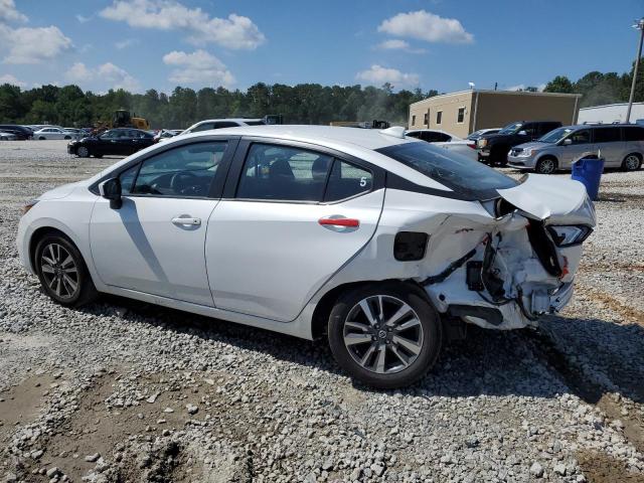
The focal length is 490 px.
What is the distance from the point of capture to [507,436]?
2793 millimetres

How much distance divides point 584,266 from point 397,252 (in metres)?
4.03

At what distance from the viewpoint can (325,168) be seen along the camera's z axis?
3.30 m

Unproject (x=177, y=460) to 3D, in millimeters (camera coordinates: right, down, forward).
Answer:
(-767, 1162, 2594)

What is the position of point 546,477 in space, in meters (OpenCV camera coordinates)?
(1.14, 1.20, 2.48)

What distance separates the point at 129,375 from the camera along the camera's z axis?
3.38 meters

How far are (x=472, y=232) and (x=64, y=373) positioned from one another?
2914mm

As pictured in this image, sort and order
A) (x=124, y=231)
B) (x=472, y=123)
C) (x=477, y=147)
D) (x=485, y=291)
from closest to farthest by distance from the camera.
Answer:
1. (x=485, y=291)
2. (x=124, y=231)
3. (x=477, y=147)
4. (x=472, y=123)

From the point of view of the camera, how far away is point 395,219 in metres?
2.99

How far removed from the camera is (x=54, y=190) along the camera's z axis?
4551 mm

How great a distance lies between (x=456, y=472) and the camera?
2514 mm

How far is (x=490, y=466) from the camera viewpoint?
255cm

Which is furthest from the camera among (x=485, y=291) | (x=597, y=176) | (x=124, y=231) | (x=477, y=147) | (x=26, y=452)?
(x=477, y=147)

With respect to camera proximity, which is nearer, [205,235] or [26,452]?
[26,452]

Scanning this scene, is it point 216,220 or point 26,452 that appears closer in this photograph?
point 26,452

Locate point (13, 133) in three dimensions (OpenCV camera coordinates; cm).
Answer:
(-3062, -1074, 4850)

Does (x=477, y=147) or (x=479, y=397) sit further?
(x=477, y=147)

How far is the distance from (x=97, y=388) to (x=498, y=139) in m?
18.5

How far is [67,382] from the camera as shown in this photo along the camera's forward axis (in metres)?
3.28

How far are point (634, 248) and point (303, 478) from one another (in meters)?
6.23

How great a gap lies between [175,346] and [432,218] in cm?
221

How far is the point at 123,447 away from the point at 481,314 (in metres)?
2.22

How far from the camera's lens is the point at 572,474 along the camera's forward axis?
2.50 meters
